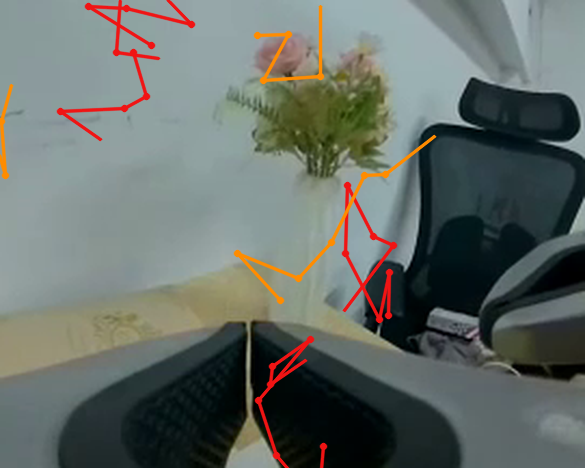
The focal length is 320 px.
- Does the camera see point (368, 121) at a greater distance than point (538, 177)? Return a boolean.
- false
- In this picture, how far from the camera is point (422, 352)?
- In this image, the depth of point (422, 352) is roughly 83.7 cm.
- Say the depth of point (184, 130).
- From where the picture was taken, point (184, 130) is about 38.1 cm away.
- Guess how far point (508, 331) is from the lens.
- Seen from the camera, point (508, 331) lies at a depth of 14.0 cm.
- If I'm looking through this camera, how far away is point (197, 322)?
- The camera depth at point (197, 322) is 34.9 cm.
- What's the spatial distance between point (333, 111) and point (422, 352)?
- The Euclidean distance from point (333, 111) to point (422, 352) measures 77.2 cm.
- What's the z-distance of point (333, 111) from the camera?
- The camera depth at point (333, 111) is 26.0 cm.
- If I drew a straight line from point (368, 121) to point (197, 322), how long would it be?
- Point (368, 121) and point (197, 322) are 27.0 cm apart.
